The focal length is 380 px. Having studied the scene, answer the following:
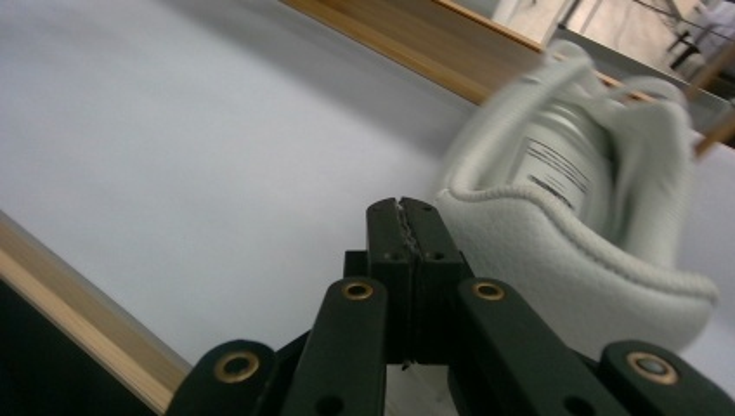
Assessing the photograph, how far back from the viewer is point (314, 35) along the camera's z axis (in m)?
0.346

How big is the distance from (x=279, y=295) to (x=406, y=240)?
3.77 inches

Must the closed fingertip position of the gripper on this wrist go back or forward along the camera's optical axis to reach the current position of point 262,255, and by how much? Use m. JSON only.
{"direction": "forward", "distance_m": 0.065}

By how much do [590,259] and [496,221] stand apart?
2.5 centimetres

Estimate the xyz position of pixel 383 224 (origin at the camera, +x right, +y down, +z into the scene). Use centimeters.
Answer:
(0.4, 0.4, 9.5)

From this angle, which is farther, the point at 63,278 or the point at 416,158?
the point at 416,158

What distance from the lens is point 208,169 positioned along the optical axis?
204mm

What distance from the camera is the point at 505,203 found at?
105mm

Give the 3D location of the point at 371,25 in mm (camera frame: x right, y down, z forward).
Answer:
(5, -188, 388)

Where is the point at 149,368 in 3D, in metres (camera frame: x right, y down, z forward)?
(-0.077, 0.057, 0.133)

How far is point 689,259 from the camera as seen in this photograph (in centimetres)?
26.5

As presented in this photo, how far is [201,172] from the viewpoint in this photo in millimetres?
201

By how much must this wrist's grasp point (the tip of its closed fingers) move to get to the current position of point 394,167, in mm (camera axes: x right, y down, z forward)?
(9, -33, 135)

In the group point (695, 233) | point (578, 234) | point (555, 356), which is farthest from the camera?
point (695, 233)

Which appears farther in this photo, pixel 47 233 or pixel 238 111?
pixel 238 111

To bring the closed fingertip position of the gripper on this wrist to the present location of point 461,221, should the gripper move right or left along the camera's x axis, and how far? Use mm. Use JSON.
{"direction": "right", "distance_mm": 20}

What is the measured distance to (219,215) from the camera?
0.608 ft

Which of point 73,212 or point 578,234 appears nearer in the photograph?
point 578,234

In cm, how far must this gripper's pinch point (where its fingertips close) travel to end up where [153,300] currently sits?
10.6

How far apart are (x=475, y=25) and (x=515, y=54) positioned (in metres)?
0.075

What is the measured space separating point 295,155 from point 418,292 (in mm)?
167

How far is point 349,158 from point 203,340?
0.137 m

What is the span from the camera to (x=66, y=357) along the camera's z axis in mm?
129

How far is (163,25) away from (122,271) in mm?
224

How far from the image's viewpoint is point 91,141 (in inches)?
7.71

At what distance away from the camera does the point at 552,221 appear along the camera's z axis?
100 millimetres

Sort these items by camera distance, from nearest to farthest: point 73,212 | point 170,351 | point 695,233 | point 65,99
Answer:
point 170,351 < point 73,212 < point 65,99 < point 695,233
